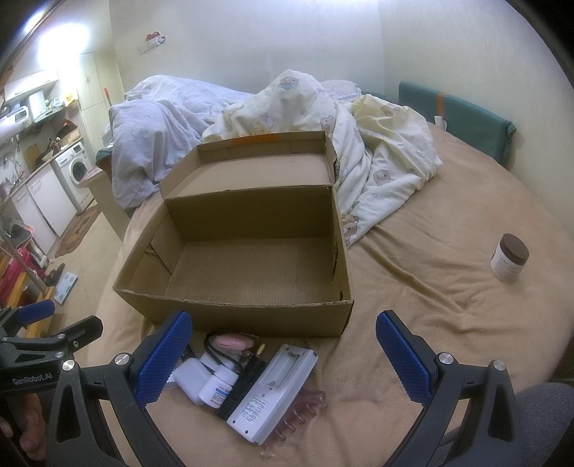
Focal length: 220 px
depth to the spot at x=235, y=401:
189 mm.
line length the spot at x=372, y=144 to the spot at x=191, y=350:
552 mm.
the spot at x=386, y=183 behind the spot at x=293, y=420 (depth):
226 mm.
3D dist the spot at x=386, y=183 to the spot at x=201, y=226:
369 mm.
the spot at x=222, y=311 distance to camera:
202 mm.
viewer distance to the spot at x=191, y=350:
248 mm.
